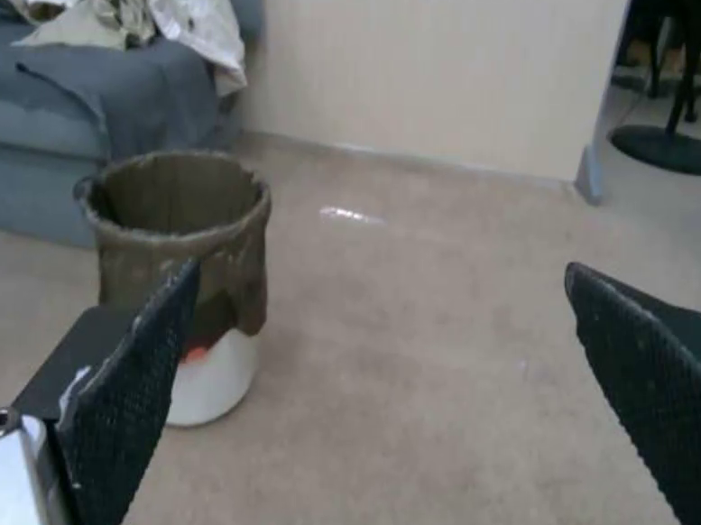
Question: When you look at this photo, can you tell me which of the two, point <585, 23> or point <616, 98>, is positioned farther away from the camera that took it? Answer in a sentence.
Answer: From the camera's viewpoint, the farther of point <585, 23> and point <616, 98> is point <616, 98>.

Question: Figure out the depth difference between point <5, 64> and the closer point <258, 296>
(in centimeters) Answer in a sentence.
Answer: How much farther point <5, 64> is than point <258, 296> from the camera: 21.3 centimetres.

Question: What distance is point <353, 345> from the camera at? (in centimeters) Answer in a sentence.
Answer: Relative to the camera, point <353, 345> sits at a depth of 79.8 centimetres.

Question: distance from camera to point <556, 150>? (in centimeters) Answer in a sentence.
Answer: The camera depth at point <556, 150> is 144.7 centimetres.

Question: From the camera, how far is point <108, 101>? (in centimeters) Answer in a sentence.
Answer: In camera coordinates, point <108, 101> has a depth of 83.1 centimetres.

